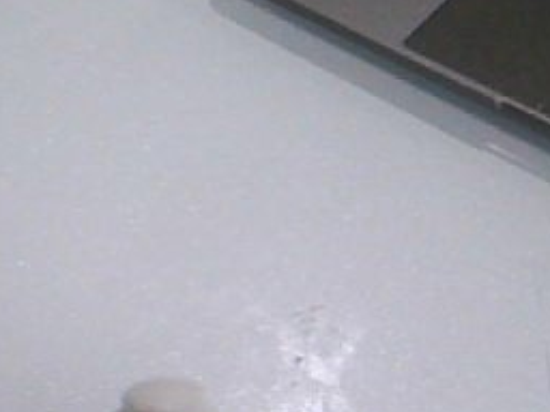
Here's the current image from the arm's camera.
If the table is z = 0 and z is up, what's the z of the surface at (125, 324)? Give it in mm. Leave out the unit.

0

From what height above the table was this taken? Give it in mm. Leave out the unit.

251

